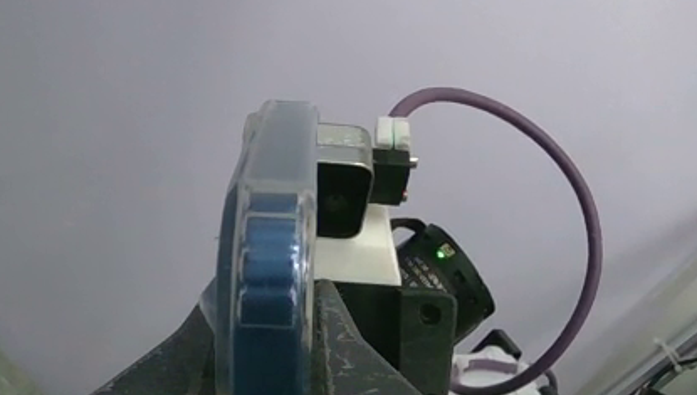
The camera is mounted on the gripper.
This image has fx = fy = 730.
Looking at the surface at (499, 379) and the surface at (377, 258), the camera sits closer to the surface at (377, 258).
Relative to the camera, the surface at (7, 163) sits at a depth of 75.1 cm.
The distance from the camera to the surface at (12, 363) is 73.9 cm.
